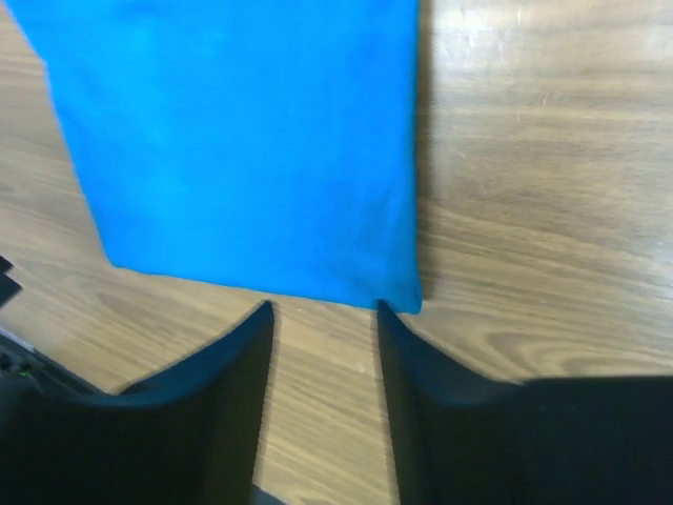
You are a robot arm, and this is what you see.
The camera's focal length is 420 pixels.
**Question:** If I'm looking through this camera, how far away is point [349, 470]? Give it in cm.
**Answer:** About 24.7 cm.

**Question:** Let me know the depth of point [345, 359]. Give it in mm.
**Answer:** Maybe 219 mm.

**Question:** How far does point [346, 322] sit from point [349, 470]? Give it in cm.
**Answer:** Looks like 10.2 cm.

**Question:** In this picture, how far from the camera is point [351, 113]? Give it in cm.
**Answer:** That's 16.7 cm.

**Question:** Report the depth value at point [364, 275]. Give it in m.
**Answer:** 0.191 m, roughly.

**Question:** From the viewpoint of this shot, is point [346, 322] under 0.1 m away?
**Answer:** nope

